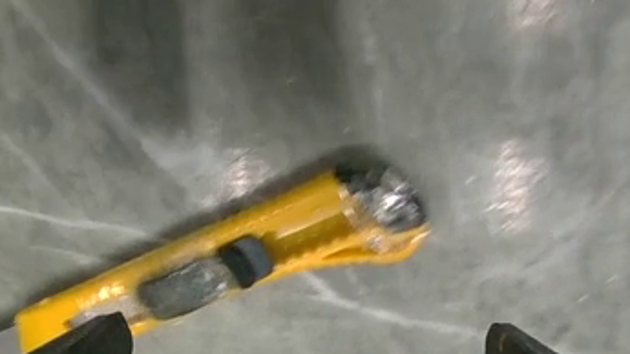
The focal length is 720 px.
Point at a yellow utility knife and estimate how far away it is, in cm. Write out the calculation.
Location: (358, 214)
Opposite edges: (21, 311), (420, 198)
Apparent span = √((420 - 21)² + (311 - 198)²) = 415 px
Real span ≈ 12.4 cm
Distance = focal length × real span / apparent span = 720 × 12.4 / 415 = 21.5 cm
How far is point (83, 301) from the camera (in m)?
0.211
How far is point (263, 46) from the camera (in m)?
0.188
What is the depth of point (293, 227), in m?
0.202
